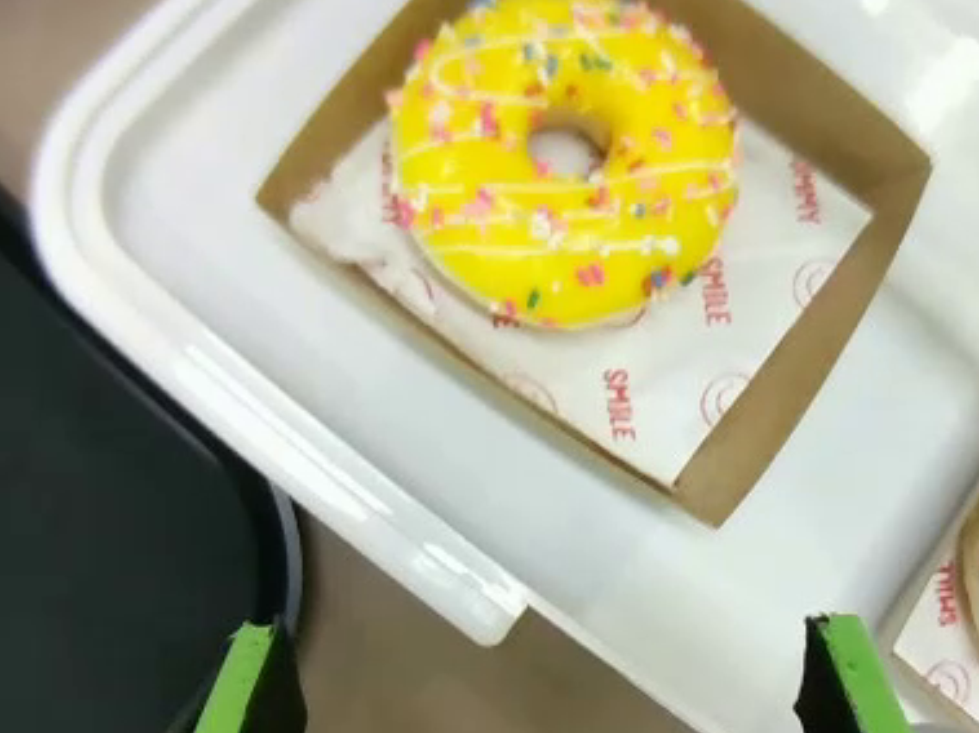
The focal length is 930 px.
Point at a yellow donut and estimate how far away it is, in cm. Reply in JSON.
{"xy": [548, 249], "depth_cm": 22.7}
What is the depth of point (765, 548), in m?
0.266
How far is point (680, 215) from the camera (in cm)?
23.4
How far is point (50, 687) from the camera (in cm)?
21.9
